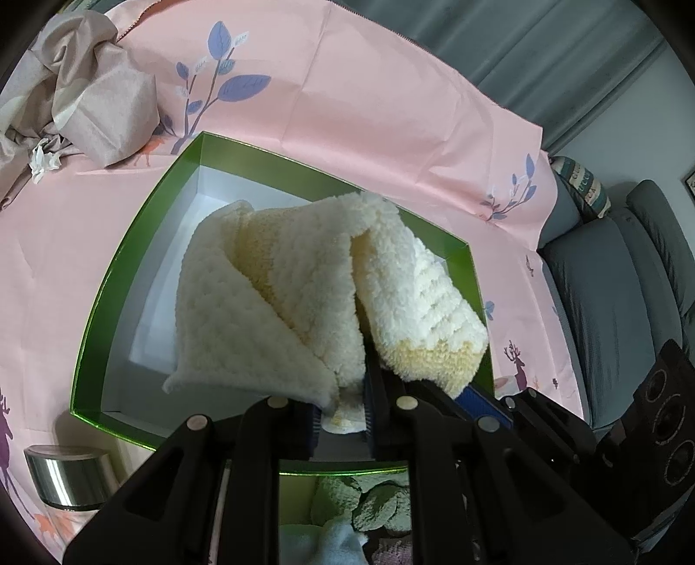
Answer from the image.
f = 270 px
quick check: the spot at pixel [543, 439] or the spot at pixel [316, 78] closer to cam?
The spot at pixel [543, 439]
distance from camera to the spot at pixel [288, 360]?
8.3 centimeters
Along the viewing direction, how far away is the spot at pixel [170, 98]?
20.5 centimeters
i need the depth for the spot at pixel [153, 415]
12.2 centimeters
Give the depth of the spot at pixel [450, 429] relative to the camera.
6.8 centimeters
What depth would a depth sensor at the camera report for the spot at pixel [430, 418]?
6.8 centimeters
